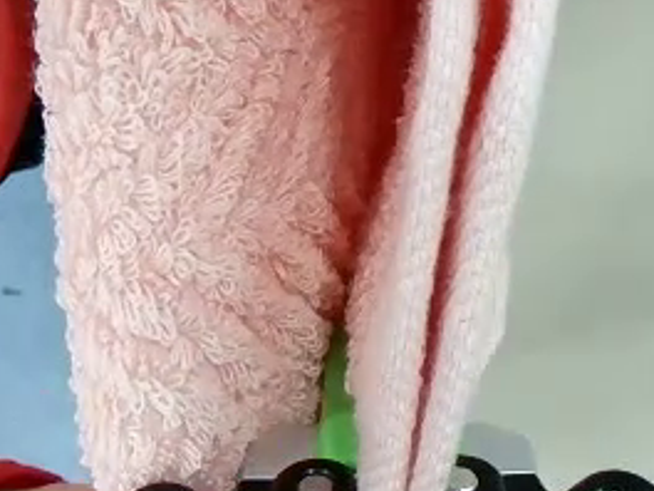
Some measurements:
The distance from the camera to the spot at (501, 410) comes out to 0.56 metres.
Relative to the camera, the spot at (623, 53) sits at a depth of 0.47 metres.
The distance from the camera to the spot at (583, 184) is 0.50 metres.
